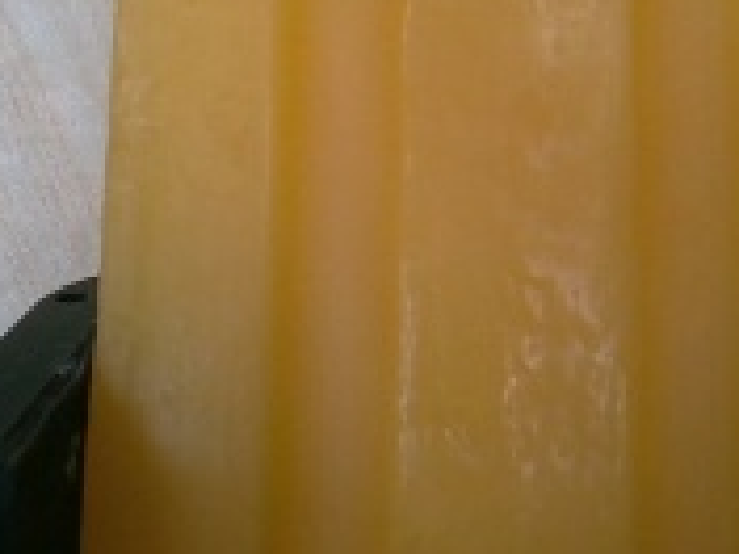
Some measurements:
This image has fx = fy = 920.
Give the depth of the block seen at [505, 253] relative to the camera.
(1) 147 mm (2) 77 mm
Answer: 2
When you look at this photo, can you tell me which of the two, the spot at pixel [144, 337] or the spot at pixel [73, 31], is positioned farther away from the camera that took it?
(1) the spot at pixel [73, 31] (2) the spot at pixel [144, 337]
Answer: 1
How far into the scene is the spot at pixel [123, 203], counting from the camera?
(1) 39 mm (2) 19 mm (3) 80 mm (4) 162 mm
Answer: 3
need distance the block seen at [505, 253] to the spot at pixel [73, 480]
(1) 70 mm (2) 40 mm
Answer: 2
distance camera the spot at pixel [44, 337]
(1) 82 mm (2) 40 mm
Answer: 1
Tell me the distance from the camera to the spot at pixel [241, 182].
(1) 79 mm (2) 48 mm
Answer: 1
